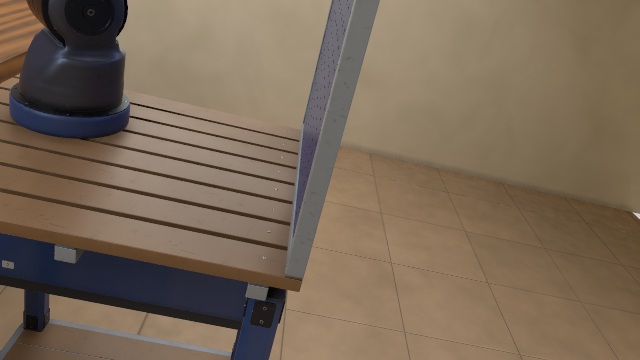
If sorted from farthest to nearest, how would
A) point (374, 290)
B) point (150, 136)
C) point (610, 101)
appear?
1. point (610, 101)
2. point (374, 290)
3. point (150, 136)

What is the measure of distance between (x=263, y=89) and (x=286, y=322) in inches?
71.47

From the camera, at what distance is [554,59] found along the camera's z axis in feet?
10.762

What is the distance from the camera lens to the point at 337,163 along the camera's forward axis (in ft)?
10.727

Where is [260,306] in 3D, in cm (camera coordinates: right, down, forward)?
(-8.2, 17.5, 75.8)

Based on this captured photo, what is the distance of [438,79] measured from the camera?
3338 mm

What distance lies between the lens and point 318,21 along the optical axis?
3194 mm

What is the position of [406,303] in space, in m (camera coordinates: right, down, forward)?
(0.344, 0.491, 2.180)

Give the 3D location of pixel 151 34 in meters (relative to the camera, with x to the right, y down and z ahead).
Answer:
(-0.994, -0.858, 3.233)

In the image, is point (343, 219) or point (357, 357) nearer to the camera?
point (357, 357)

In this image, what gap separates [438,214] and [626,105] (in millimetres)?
1479

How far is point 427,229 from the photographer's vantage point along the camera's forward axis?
2.788m

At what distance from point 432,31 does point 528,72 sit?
25.53 inches

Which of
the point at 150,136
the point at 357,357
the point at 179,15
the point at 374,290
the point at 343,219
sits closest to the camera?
the point at 150,136

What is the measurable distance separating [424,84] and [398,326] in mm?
1766

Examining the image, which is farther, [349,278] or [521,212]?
[521,212]

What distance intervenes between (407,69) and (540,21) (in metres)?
0.804

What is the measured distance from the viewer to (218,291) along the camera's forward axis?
1107mm

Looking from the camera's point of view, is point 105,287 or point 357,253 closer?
point 105,287

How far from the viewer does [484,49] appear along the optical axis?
10.687 ft

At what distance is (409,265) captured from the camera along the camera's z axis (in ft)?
8.003

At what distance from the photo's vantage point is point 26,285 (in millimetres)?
1113

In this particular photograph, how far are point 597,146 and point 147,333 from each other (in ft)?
9.916
